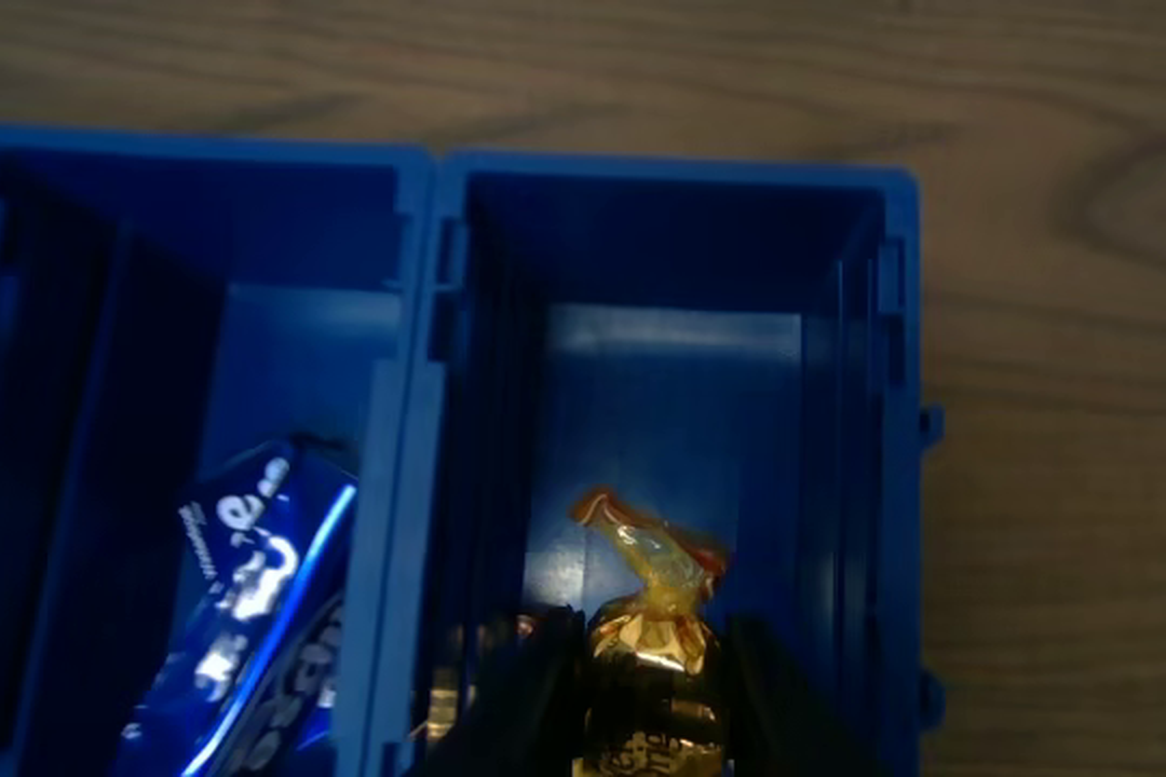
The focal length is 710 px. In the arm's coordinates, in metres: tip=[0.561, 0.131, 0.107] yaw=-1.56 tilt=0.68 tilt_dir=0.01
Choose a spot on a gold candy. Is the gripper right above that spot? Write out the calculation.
Gold candy: pixel (653, 629)
Going straight down, the gripper lands at: (667, 612)
Gap right in the picture ≈ -0.001 m
Gap up in the picture ≈ 0.000 m
Picture right, in the arm's axes = (cos(yaw), sin(yaw)) = (cos(-1.56), sin(-1.56)) = (0.011, -1.000)
Picture up, in the arm's axes = (-sin(yaw), cos(yaw)) = (1.000, 0.011)
Move = gap right * picture right + gap up * picture up = -0.001 * (0.011, -1.000) + 0.000 * (1.000, 0.011) = (0.000, 0.001) m
New position = tip + move = (0.561, 0.131) + (0.000, 0.001) = (0.561, 0.132) m
Distance to move = sqrt(0.000^2 + 0.001^2) = 0.001 m
Lined up (within 0.02 m)? 0.001 < 0.02, so yes
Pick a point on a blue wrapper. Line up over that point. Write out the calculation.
Blue wrapper: pixel (249, 583)
Going straight down, the gripper lands at: (667, 612)
Gap right in the picture ≈ -0.101 m
Gap up in the picture ≈ -0.005 m (measured parallel to the ground, though from here the point appears above the landing spot)
Picture right, in the arm's axes = (cos(yaw), sin(yaw)) = (cos(-1.56), sin(-1.56)) = (0.011, -1.000)
Picture up, in the arm's axes = (-sin(yaw), cos(yaw)) = (1.000, 0.011)
Move = gap right * picture right + gap up * picture up = -0.101 * (0.011, -1.000) + (-0.005) * (1.000, 0.011) = (-0.006, 0.101) m
New position = tip + move = (0.561, 0.131) + (-0.006, 0.101) = (0.555, 0.232) m
Distance to move = sqrt((-0.006)^2 + 0.101^2) = 0.101 m
Lined up before moving (within 0.02 m)? 0.101 >= 0.02, so no
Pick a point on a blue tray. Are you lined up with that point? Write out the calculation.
Blue tray: pixel (422, 324)
Going straight down, the gripper lands at: (667, 612)
Gap right in the picture ≈ -0.051 m
Gap up in the picture ≈ 0.052 m
Picture right, in the arm's axes = (cos(yaw), sin(yaw)) = (cos(-1.56), sin(-1.56)) = (0.011, -1.000)
Picture up, in the arm's axes = (-sin(yaw), cos(yaw)) = (1.000, 0.011)
Move = gap right * picture right + gap up * picture up = -0.051 * (0.011, -1.000) + 0.052 * (1.000, 0.011) = (0.051, 0.052) m
New position = tip + move = (0.561, 0.131) + (0.051, 0.052) = (0.612, 0.183) m
Distance to move = sqrt(0.051^2 + 0.052^2) = 0.073 m
Lined up (within 0.02 m)? 0.073 >= 0.02, so no
